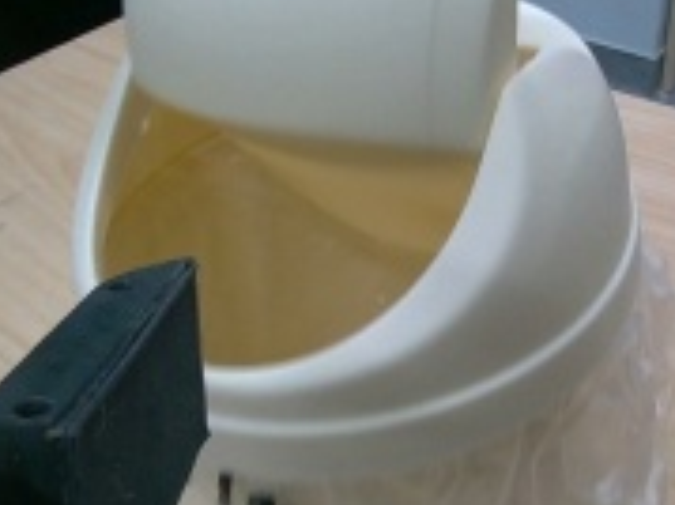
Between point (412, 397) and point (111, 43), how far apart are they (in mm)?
535

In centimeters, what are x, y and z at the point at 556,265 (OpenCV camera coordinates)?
(4.0, 0.2, 14.8)

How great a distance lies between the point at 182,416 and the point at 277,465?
0.068m

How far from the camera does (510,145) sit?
14.2 centimetres

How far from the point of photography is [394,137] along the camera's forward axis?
14.8 cm

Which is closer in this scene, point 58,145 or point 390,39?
point 390,39

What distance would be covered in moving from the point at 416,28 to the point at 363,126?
2.0 centimetres

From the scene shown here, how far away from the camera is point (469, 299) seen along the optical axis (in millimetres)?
142

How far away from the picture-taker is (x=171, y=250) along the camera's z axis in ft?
0.750

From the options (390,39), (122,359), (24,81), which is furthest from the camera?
(24,81)

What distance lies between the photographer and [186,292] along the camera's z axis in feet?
0.306

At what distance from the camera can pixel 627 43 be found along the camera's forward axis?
1487 millimetres

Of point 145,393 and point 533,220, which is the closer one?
point 145,393

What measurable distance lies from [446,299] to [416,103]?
3.5 centimetres

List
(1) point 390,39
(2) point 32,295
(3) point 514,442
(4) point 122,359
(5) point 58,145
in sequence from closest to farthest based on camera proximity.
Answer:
(4) point 122,359 → (1) point 390,39 → (3) point 514,442 → (2) point 32,295 → (5) point 58,145

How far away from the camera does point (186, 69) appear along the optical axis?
164 mm

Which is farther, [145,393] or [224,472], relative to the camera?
[224,472]

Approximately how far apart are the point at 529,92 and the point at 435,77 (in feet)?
0.061

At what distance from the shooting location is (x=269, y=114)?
0.513 feet

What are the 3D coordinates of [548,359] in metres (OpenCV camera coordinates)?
(0.040, 0.020, 0.152)

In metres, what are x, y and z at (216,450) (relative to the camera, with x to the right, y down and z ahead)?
(-0.023, 0.038, 0.160)

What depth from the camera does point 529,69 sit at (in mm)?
148

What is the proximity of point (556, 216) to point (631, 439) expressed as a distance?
0.233 ft
